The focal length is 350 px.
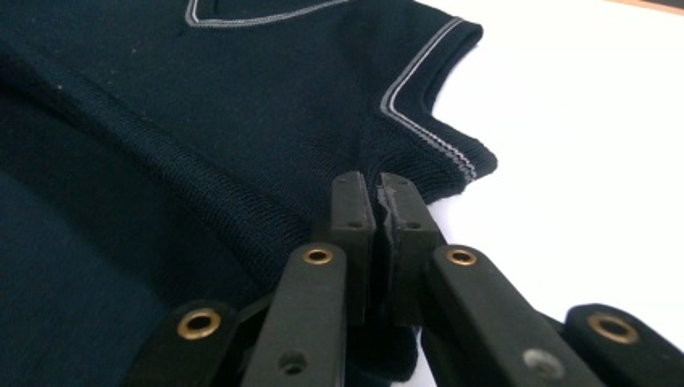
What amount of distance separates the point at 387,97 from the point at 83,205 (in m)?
0.16

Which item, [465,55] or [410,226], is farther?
[465,55]

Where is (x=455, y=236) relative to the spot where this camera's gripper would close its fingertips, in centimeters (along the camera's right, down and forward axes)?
(4.5, 1.4, 5.2)

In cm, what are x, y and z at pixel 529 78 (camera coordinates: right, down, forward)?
(13.7, -8.3, 25.2)

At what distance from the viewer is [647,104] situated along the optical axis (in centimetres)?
23.8

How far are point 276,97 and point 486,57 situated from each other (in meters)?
0.17

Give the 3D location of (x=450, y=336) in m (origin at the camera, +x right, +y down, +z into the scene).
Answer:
(0.020, 0.026, 0.063)

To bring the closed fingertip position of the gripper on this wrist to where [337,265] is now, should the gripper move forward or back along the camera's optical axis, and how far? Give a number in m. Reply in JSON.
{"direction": "back", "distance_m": 0.043}

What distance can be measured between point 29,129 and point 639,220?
32.3 centimetres

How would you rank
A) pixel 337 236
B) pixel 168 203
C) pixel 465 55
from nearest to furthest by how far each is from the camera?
1. pixel 337 236
2. pixel 168 203
3. pixel 465 55

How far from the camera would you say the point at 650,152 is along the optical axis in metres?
0.21

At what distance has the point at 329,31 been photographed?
26.4cm

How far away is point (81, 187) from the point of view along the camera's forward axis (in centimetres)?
16.7

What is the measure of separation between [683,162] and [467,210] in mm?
141

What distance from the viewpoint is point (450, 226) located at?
16.8 centimetres

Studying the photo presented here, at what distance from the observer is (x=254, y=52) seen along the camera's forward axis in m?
0.25

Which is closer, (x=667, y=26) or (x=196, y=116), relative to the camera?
(x=196, y=116)

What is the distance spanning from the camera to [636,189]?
7.36 inches

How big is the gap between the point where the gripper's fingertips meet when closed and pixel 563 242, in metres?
0.11

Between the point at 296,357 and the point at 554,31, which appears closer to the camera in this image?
the point at 296,357

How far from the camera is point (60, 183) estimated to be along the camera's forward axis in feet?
0.55

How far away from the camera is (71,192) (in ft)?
0.54

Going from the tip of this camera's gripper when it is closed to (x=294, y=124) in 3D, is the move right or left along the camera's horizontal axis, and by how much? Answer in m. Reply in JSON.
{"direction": "left", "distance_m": 0.035}

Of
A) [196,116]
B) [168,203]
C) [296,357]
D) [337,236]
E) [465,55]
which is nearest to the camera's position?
[296,357]

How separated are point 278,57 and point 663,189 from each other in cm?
24.2

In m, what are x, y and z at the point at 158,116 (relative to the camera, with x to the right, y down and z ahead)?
(-0.104, -0.044, 0.199)
